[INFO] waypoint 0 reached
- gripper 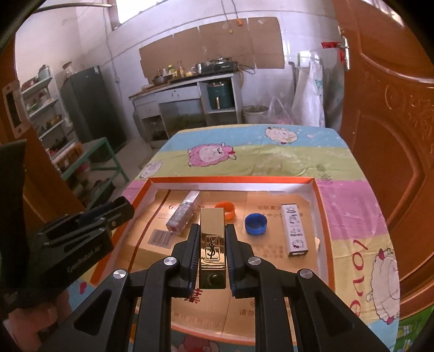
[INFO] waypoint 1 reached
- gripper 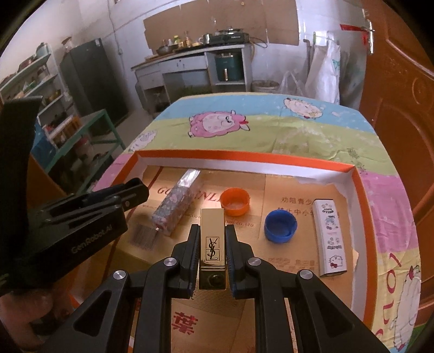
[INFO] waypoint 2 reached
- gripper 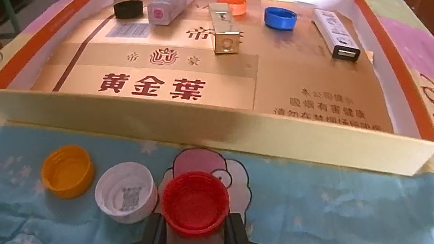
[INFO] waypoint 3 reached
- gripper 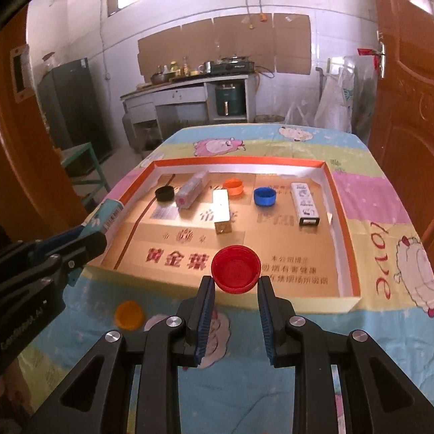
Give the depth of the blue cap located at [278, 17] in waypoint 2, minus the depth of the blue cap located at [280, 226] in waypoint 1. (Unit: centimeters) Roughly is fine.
8
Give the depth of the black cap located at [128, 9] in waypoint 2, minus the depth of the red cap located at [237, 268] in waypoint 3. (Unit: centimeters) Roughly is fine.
12
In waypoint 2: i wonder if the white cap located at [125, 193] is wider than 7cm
No.
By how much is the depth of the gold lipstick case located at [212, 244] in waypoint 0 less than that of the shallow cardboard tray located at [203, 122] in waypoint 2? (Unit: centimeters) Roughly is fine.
3
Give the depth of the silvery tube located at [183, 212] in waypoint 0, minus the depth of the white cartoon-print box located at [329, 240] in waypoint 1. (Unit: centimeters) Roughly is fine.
12
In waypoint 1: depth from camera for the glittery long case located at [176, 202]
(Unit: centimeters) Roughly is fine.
16
